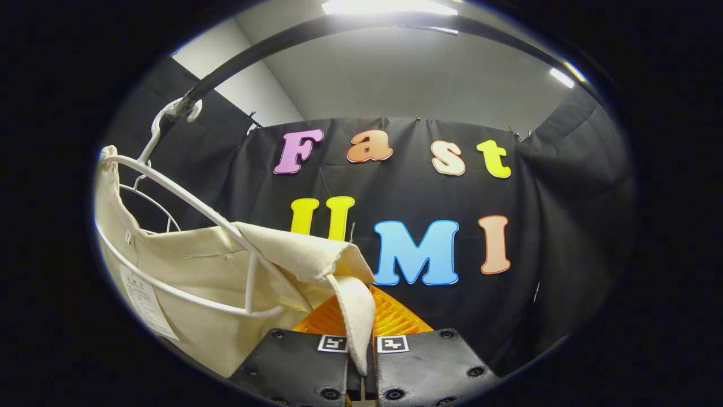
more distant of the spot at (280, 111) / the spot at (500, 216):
The spot at (280, 111)
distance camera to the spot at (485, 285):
55.7 cm
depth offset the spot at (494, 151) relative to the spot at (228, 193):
-11.6 cm
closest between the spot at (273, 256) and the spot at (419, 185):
The spot at (273, 256)
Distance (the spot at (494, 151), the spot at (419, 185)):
54.4 cm
